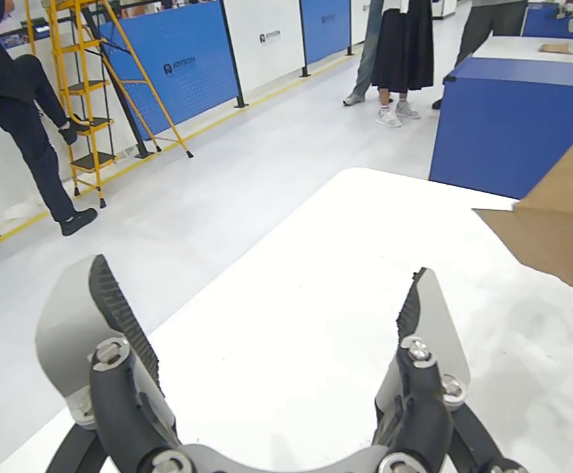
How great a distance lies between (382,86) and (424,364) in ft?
9.823

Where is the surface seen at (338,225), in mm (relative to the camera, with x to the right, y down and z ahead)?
(108, -22, 663)

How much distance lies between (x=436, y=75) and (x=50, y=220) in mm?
3895

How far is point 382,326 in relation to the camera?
45.4 cm

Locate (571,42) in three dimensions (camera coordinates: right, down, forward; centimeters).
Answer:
(185.4, -127.3, 203.2)

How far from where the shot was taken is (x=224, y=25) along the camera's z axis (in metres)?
3.310

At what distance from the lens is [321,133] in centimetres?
286.4

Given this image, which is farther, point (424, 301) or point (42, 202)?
point (42, 202)

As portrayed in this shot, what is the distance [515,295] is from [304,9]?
4.657 m

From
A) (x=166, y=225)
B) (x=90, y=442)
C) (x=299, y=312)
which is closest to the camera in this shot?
(x=90, y=442)

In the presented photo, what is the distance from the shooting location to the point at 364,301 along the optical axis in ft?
1.622

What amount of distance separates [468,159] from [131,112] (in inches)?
108.41

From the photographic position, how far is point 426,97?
329.3cm

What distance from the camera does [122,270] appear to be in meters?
1.687

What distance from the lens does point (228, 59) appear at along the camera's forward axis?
3.464 metres

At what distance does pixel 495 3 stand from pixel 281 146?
180.5cm

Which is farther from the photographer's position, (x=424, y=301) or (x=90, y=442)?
(x=424, y=301)

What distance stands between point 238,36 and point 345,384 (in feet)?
12.872

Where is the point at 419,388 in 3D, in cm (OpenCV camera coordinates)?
(3.4, 3.9, 7.8)

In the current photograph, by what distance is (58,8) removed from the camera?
1.940m

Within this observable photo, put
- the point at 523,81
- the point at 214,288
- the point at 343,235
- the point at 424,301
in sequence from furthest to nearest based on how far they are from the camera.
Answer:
the point at 523,81
the point at 343,235
the point at 214,288
the point at 424,301

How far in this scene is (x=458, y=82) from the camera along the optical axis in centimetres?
97.6
